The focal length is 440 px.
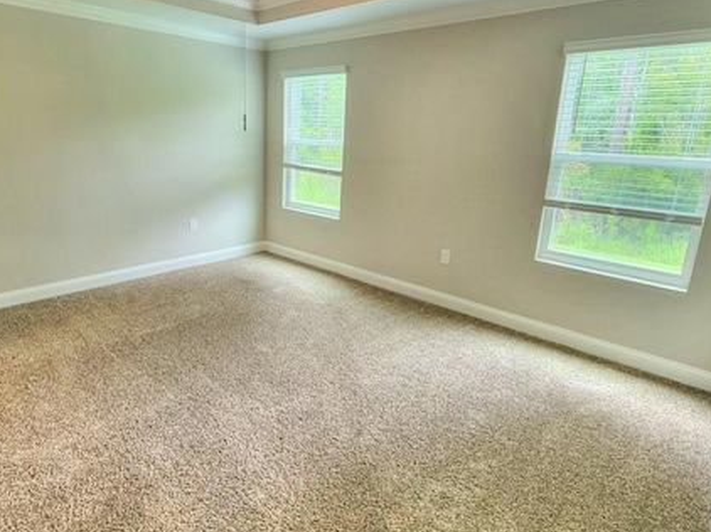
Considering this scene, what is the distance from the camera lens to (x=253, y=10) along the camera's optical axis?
11.9 ft

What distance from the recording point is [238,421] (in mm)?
2191

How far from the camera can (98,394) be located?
229 centimetres

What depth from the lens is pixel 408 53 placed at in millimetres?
3502

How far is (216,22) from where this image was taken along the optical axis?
361 cm

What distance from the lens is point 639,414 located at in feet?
8.36

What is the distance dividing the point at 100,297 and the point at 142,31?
2317mm

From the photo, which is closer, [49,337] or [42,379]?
[42,379]

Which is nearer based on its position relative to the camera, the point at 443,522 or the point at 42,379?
the point at 443,522

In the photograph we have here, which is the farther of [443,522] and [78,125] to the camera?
[78,125]

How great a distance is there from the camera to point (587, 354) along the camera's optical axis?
3173mm

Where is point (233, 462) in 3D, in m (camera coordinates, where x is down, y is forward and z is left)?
(0.85, 1.94, 0.55)

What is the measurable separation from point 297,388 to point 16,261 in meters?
2.55

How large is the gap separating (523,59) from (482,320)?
1929 mm

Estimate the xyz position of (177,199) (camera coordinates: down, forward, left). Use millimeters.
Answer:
(-674, 4149, 1785)

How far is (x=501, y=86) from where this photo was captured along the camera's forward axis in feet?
10.3

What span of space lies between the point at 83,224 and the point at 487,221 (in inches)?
132

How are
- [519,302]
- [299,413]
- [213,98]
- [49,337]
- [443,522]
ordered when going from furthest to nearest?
1. [213,98]
2. [519,302]
3. [49,337]
4. [299,413]
5. [443,522]

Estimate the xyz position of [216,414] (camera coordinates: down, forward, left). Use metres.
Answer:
(0.75, 2.23, 0.72)

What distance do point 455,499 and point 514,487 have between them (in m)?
0.28

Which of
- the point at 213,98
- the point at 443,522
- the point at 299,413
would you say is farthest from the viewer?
the point at 213,98

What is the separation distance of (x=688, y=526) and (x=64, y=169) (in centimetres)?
430

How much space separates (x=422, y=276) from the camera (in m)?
3.89
